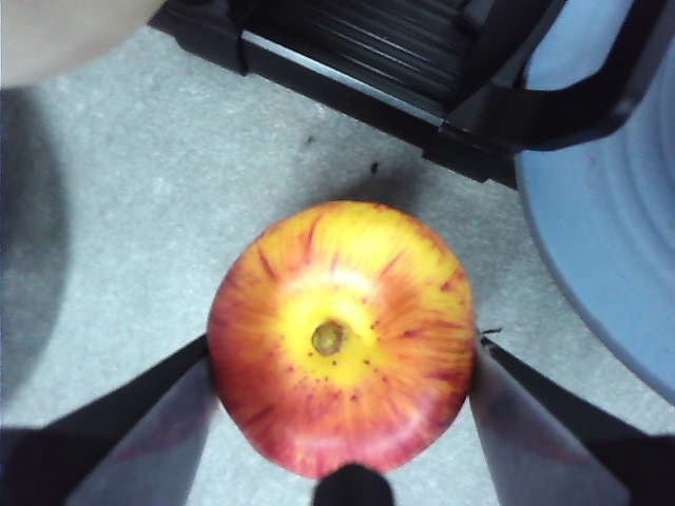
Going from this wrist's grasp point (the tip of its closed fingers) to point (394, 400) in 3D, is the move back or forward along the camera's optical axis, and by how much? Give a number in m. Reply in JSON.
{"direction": "back", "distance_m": 0.026}

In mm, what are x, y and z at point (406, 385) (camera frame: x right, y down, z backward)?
(14, 30, -108)

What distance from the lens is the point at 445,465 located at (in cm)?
17.6

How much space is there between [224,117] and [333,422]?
11.2cm

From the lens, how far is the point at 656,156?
13.9 centimetres

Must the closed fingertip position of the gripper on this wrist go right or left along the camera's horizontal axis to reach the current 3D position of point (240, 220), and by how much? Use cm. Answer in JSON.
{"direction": "left", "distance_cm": 3.7}

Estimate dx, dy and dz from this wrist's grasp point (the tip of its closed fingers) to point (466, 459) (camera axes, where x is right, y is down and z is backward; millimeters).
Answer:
(45, 51, -42)

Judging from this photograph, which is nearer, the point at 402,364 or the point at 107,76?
the point at 402,364

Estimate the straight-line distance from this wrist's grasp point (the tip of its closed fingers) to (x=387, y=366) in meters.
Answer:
0.027

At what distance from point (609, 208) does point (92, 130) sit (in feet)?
0.552

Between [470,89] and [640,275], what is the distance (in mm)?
71

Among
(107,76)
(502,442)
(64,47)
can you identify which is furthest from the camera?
(107,76)

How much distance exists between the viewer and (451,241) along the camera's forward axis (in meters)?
0.170

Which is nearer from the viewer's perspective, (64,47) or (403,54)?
(64,47)

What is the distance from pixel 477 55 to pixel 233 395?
12.5 centimetres

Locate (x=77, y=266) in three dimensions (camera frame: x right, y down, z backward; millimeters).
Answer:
(-96, 5, -172)

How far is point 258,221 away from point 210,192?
0.066 ft

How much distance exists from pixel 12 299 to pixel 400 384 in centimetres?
14.9

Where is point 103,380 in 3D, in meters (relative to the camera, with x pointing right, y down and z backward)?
(-0.088, 0.047, -0.175)

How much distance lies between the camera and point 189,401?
4.01 inches

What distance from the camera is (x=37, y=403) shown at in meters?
0.175

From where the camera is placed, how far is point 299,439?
0.359ft

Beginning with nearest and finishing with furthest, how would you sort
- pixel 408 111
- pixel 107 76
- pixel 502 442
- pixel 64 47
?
pixel 64 47 → pixel 502 442 → pixel 408 111 → pixel 107 76

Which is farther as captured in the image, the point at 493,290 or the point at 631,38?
the point at 493,290

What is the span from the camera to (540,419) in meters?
0.089

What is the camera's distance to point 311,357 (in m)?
0.111

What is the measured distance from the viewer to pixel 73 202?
170mm
